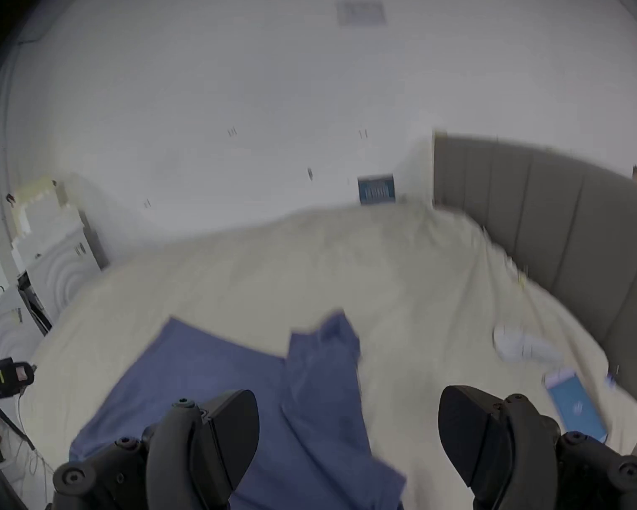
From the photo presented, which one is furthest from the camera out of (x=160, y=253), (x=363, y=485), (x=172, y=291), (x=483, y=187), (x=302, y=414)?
(x=160, y=253)

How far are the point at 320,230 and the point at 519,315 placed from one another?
69.0 cm

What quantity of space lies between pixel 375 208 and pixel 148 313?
95.8cm

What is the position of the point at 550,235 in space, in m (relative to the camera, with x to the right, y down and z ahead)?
(0.470, -0.057, 0.331)

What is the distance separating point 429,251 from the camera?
0.596 meters

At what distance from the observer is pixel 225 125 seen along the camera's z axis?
1.024 metres

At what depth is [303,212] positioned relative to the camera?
1161 millimetres

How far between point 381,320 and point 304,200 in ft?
2.889

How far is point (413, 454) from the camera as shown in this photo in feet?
0.687

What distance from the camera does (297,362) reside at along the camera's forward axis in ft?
1.246

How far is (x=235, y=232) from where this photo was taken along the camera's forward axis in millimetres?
1095

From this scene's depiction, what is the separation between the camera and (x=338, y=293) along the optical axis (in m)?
0.530

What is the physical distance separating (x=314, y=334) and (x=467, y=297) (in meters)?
0.318

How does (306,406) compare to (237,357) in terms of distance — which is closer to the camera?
(306,406)

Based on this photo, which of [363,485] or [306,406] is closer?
[363,485]

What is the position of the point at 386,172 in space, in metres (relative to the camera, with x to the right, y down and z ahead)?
(0.322, -0.416, 1.106)

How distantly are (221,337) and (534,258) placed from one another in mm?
724

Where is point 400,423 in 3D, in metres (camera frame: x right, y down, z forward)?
(0.105, 0.227, 0.253)

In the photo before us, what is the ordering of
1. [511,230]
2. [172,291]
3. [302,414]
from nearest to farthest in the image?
[302,414] → [511,230] → [172,291]

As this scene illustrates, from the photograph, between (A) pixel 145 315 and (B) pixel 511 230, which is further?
(A) pixel 145 315

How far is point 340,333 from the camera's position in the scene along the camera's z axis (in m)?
0.413

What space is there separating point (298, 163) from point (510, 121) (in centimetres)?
119.0

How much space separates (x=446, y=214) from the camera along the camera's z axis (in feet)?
2.518
